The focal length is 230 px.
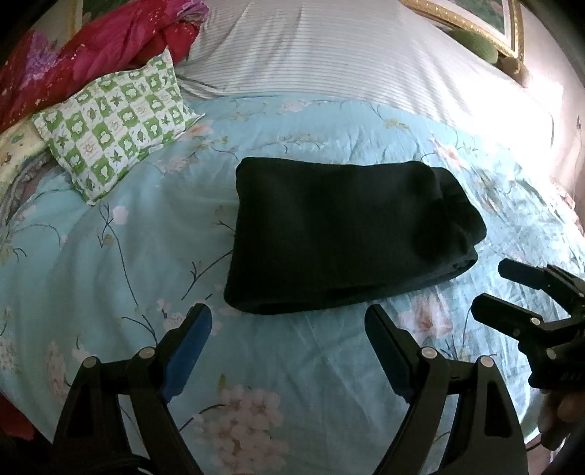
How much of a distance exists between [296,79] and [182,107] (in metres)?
0.294

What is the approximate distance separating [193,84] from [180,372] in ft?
2.322

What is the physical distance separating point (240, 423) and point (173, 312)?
0.112 m

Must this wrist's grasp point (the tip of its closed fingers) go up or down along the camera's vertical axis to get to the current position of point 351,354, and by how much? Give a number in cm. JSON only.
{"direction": "down", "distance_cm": 5.1}

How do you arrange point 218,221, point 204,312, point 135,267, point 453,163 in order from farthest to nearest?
1. point 453,163
2. point 218,221
3. point 135,267
4. point 204,312

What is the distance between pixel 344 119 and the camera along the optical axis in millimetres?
437

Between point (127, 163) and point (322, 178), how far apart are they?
36.9 cm

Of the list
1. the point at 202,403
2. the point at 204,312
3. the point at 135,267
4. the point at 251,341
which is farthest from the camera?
the point at 135,267

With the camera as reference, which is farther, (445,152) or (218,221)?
(445,152)

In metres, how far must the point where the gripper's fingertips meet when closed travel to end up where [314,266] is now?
0.040

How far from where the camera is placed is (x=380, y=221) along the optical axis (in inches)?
7.22

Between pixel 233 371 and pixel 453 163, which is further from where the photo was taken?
pixel 453 163

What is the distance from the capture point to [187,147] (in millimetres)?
381

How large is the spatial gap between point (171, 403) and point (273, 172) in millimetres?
226

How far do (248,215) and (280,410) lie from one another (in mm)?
155

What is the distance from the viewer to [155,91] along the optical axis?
13.57 inches

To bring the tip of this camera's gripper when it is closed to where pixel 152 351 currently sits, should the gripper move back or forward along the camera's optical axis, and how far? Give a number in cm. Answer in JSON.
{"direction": "back", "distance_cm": 6.3}

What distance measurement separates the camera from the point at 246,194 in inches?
7.97

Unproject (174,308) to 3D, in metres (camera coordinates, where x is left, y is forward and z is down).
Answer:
(0.104, 0.183, 0.058)

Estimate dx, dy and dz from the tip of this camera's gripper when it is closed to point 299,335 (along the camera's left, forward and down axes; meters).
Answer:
(-0.010, 0.039, 0.038)

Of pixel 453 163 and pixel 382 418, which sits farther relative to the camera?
pixel 453 163

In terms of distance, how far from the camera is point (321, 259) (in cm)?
16.3

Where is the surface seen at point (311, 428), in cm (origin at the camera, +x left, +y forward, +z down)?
(-1.7, 11.9, 12.8)

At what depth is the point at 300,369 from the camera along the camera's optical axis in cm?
15.1

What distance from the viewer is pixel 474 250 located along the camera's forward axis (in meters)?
0.177

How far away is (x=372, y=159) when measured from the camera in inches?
14.12

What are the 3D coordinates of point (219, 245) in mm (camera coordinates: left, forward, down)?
(73, 234, 1)
